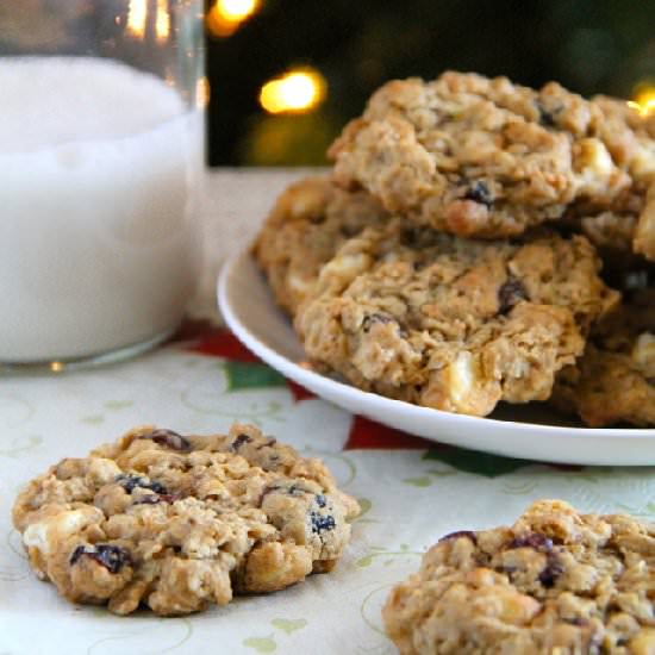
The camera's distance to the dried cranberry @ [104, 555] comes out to 39.9 centimeters.
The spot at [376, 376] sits 46.0 centimeters from the camera.
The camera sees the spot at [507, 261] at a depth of 48.4 centimeters.
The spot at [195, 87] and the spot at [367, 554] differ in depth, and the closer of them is the spot at [367, 554].
